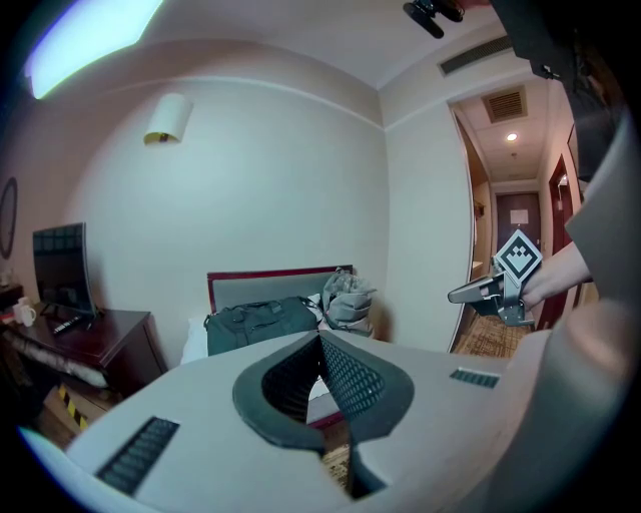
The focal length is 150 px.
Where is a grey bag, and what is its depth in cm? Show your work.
Position in the image: (346, 293)
Edges: (323, 299), (371, 303)
Apparent size = √((371 - 323)² + (303 - 299)²) = 48 px
Real size ≈ 25.6 cm
Distance = focal length · real size / apparent size = 150 · 25.6 / 48 = 80.0 cm
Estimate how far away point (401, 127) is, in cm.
100.9
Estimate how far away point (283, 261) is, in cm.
86.1
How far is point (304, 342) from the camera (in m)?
0.093
